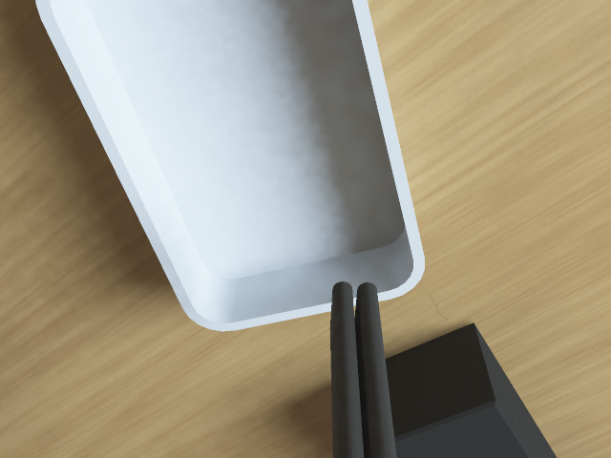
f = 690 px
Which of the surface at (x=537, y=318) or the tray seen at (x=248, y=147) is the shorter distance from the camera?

The tray seen at (x=248, y=147).

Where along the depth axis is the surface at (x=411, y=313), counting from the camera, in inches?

7 in.

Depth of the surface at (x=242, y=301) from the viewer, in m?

0.17 m.

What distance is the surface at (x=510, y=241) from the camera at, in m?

0.18 m.

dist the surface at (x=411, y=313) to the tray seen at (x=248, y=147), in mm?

67 mm.

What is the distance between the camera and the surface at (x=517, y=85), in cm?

15 cm.

